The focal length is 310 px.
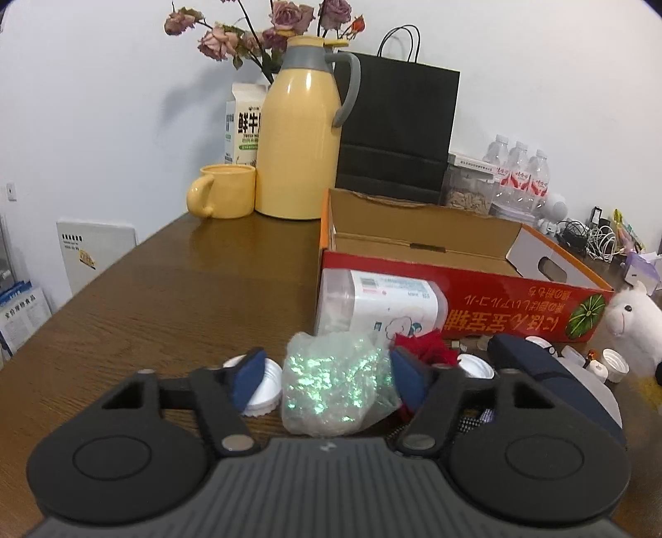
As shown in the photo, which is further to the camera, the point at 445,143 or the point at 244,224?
the point at 445,143

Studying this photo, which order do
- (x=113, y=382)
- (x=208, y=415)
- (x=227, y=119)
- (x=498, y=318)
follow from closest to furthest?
(x=208, y=415), (x=113, y=382), (x=498, y=318), (x=227, y=119)

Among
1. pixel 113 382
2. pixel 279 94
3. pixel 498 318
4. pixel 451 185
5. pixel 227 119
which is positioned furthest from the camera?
pixel 451 185

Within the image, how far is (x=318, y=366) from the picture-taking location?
14.2 centimetres

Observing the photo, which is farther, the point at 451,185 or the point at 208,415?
the point at 451,185

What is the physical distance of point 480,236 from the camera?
0.443 m

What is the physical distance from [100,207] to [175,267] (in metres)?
0.755

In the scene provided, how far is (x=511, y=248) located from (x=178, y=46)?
2.924ft

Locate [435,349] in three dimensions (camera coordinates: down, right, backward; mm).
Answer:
(43, 62, -170)

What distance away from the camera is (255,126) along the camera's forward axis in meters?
0.516

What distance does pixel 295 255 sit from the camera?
0.379 m

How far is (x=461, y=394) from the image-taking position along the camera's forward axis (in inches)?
3.15

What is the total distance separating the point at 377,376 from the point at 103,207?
3.318 feet

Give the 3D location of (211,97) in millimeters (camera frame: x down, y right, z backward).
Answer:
(-442, -291, -633)

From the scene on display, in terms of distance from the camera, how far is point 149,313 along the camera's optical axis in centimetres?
24.0

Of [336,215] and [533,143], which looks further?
[533,143]

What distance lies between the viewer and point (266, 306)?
275mm

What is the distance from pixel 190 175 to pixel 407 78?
576 mm

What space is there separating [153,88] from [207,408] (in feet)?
2.900

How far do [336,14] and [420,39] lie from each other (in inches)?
10.51

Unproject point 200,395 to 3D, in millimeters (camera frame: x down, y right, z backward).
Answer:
(34, -37, -78)

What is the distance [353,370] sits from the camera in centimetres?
14.3

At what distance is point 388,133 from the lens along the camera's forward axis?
56.1 cm
